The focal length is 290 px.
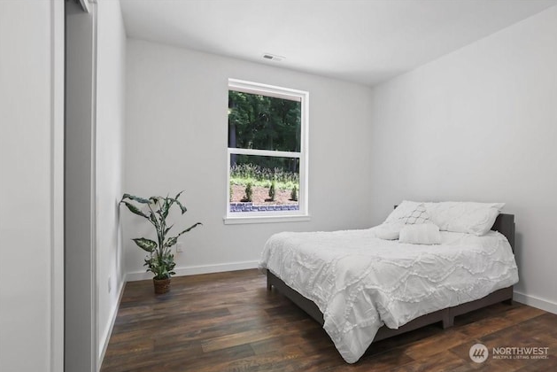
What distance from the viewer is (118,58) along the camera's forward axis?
8.96ft

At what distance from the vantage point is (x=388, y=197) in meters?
4.57

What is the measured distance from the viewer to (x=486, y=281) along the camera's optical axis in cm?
255

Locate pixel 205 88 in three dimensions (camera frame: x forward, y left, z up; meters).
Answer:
(3.80, 0.95, 1.28)

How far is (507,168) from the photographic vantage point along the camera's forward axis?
3022mm

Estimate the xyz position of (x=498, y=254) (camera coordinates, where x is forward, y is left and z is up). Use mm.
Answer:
(2703, -2048, -637)

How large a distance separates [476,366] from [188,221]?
10.2 ft

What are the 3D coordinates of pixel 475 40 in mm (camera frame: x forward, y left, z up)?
(3327, -2255, 1664)

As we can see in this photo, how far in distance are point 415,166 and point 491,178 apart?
103 centimetres

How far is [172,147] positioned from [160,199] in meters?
0.66

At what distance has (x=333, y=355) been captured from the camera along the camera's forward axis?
1.96 meters

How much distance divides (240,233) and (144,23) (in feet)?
8.84

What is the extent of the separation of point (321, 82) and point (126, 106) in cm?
277

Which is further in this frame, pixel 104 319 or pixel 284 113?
pixel 284 113

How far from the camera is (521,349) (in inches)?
81.3

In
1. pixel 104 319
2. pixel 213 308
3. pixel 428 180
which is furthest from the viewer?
pixel 428 180

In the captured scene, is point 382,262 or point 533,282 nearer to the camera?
point 382,262

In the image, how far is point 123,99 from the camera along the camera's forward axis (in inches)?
126

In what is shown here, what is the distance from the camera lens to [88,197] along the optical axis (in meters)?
1.54

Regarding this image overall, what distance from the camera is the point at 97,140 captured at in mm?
1687

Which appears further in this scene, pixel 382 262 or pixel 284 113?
pixel 284 113

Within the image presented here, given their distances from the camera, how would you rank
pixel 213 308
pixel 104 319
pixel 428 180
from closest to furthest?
1. pixel 104 319
2. pixel 213 308
3. pixel 428 180

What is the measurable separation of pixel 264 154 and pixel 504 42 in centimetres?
304
